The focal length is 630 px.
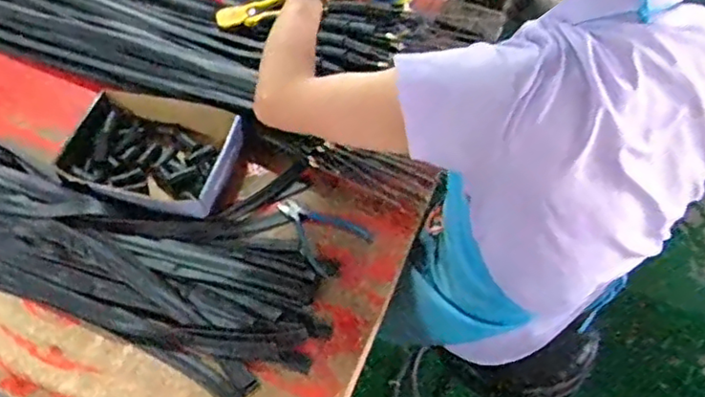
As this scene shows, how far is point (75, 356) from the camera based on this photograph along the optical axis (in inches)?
33.24

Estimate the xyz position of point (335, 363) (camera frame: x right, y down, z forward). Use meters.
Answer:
(-0.023, 0.224, 0.849)

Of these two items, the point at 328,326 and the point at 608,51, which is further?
the point at 328,326

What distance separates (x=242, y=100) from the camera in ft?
3.388

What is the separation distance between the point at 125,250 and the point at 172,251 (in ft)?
0.227

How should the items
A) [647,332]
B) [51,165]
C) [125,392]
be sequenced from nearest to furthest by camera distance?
[125,392] < [51,165] < [647,332]

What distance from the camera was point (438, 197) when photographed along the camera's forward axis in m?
0.990

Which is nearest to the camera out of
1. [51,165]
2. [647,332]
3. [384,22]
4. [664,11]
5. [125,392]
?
[664,11]

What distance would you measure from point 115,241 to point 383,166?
427 mm

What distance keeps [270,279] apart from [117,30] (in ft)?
2.035

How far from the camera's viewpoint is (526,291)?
82.8 centimetres

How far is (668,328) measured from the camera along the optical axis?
158.4cm

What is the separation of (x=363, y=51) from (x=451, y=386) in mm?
744

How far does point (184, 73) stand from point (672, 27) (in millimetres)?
752

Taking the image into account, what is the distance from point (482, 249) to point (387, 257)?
0.169 metres

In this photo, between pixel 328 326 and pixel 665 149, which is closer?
pixel 665 149

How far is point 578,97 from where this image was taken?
67.8 cm

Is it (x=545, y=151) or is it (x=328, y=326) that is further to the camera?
(x=328, y=326)

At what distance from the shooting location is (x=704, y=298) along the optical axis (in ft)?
5.259

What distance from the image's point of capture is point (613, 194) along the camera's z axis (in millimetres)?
721

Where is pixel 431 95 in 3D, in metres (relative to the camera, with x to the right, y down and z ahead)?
(0.087, -0.114, 0.710)

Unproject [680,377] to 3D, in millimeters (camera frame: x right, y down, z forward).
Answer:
(724, 396, 1413)

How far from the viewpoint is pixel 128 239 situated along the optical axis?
3.046 ft
